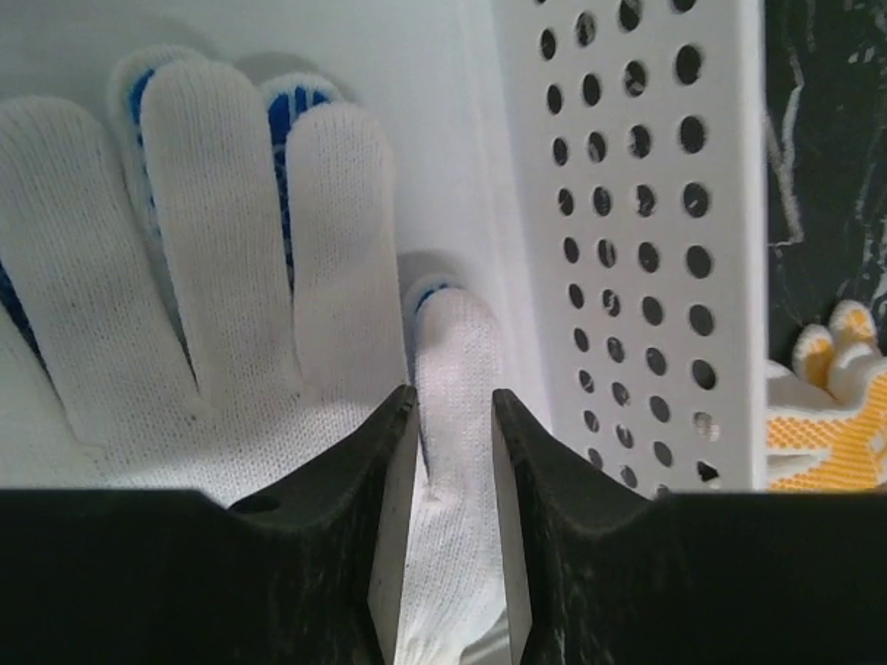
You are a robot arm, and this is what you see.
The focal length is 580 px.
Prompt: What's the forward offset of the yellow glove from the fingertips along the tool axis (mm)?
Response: 57

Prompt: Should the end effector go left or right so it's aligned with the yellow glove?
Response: right

